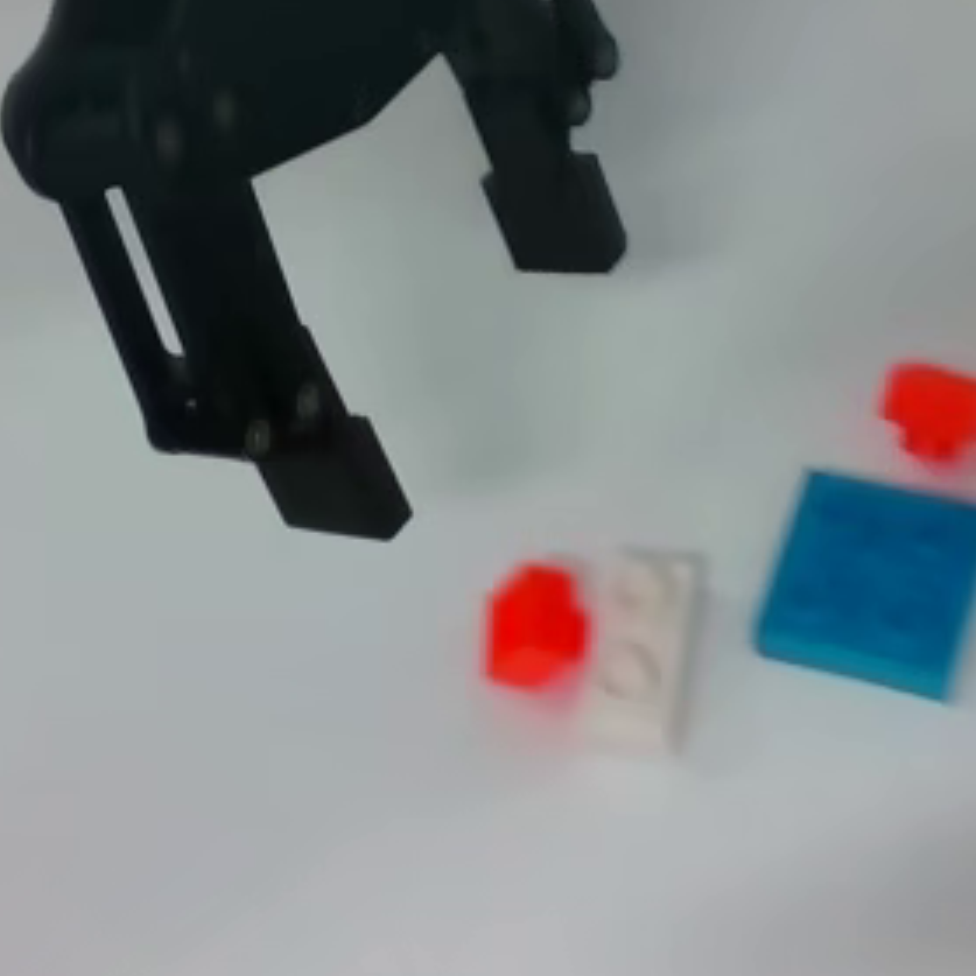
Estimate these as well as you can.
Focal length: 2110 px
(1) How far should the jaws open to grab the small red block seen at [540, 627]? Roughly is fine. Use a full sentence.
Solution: The real width of the small red block seen at [540, 627] is roughly 17mm.
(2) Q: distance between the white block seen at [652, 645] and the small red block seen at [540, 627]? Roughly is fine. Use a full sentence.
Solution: The estimated distance from the small red block seen at [540, 627] to the white block seen at [652, 645] is 19mm.
